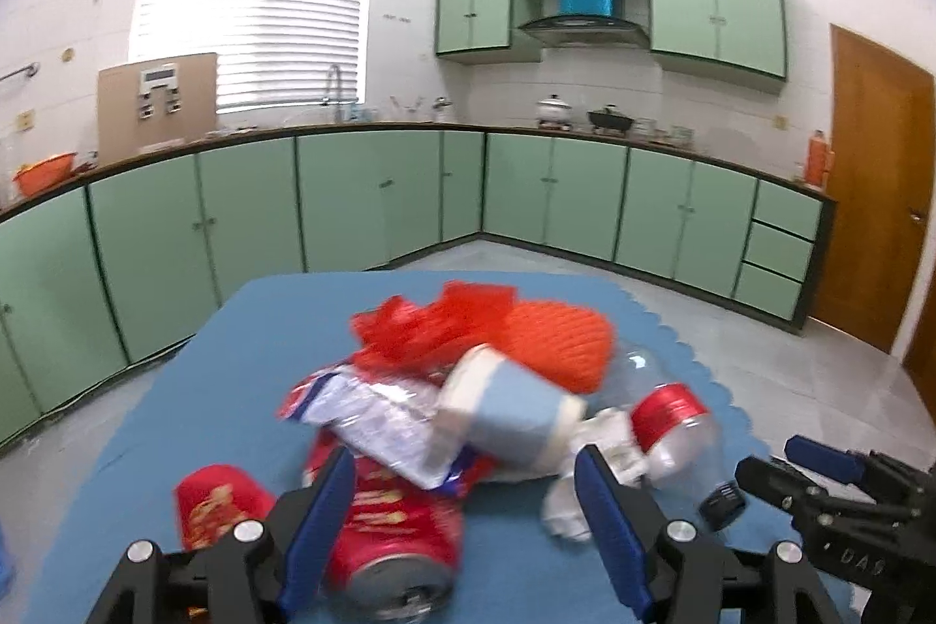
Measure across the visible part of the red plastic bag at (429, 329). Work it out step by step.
Actual span ≈ 10.6 cm
Edge pixels: (360, 349), (513, 307)
Span in pixels = sqrt((513 - 360)^2 + (349 - 307)^2) = 159 px
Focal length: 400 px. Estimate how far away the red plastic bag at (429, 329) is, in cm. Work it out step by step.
Distance = focal length * actual span / span in pixels = 400 * 10.6 / 159 = 26.7 cm
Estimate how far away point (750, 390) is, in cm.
121.6
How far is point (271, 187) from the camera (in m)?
1.358
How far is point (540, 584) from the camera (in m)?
0.182
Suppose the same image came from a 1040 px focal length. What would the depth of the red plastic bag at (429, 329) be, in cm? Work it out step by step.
Distance = focal length * actual span / span in pixels = 1040 * 10.6 / 159 = 69.3 cm
